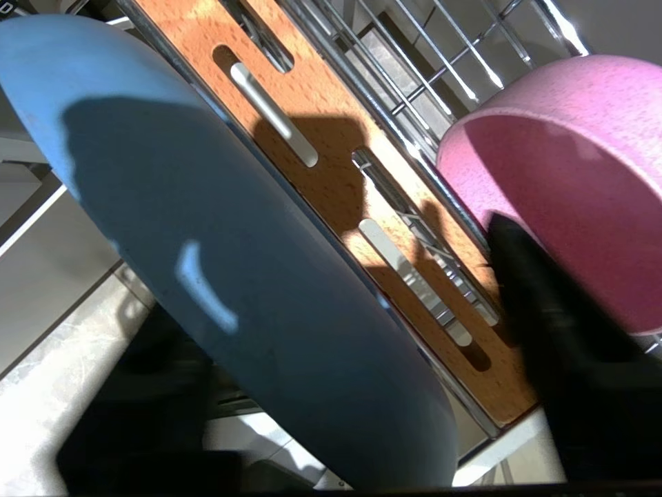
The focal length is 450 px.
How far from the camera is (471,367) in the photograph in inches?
7.28

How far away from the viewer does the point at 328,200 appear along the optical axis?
0.177 metres

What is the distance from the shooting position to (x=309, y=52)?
169 mm

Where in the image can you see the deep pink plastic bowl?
[605, 186]

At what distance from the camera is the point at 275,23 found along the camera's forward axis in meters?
0.171

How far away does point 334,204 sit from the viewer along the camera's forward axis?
17.7cm

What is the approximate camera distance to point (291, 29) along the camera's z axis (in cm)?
16.9

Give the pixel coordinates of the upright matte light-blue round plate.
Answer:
[218, 277]

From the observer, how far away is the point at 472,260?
0.583 feet
